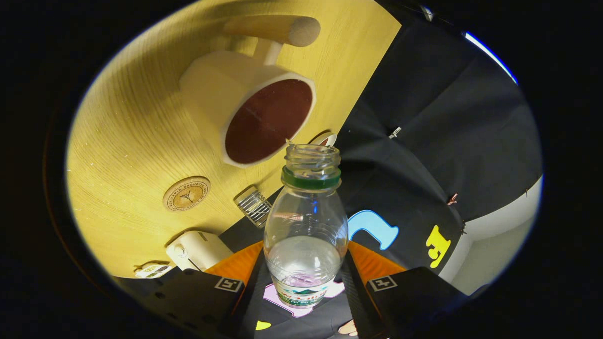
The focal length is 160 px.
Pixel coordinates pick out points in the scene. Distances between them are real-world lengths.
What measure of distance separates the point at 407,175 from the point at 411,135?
309 millimetres

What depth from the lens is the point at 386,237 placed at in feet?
2.275

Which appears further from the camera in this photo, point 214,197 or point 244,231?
point 244,231

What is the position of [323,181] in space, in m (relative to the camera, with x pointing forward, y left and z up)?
(0.088, -0.012, -0.008)

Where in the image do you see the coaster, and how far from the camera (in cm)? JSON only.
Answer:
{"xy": [186, 193], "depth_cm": 24.6}

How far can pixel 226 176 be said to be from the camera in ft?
1.108

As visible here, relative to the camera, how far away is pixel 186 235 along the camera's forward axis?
0.899 feet

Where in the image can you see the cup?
[247,107]

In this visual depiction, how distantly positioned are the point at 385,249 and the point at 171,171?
35.90 inches

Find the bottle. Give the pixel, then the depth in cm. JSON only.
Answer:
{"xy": [307, 226], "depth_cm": 9.0}

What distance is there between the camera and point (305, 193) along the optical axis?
9.1 cm

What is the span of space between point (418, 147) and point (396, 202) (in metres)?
0.466

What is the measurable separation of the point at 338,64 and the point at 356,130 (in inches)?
30.40

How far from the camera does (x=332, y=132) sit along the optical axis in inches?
28.03

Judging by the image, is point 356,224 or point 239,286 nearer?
point 239,286

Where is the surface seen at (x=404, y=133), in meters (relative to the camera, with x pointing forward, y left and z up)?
(0.892, -0.670, 0.275)

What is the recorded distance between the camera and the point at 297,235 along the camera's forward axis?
0.090m

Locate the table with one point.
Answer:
[132,138]

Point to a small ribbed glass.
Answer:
(253, 205)

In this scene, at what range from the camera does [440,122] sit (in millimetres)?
708

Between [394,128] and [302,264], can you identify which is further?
[394,128]

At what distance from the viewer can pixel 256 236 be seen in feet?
1.995
